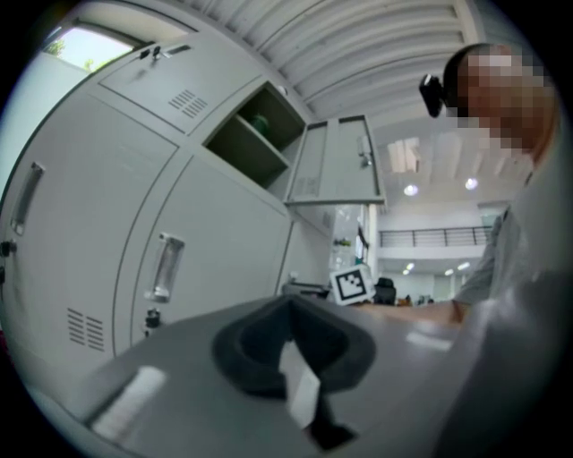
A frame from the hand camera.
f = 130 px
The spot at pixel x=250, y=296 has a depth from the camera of 28.7 centimetres.
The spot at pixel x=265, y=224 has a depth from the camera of 32.9 centimetres.
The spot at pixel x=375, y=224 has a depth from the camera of 509.7 centimetres.
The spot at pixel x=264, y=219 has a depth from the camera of 32.8 centimetres.
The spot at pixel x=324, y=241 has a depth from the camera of 54.7 centimetres.
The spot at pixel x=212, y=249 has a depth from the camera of 23.4 centimetres.
